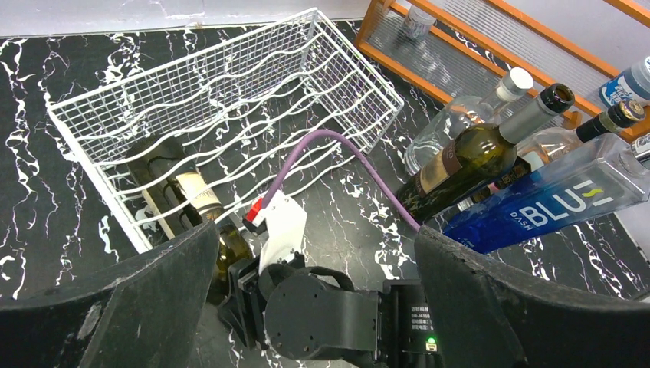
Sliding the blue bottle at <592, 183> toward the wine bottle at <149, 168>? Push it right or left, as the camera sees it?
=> left
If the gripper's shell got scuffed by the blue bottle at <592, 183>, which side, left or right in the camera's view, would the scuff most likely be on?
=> right
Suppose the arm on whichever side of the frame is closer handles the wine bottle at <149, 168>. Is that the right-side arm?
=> no
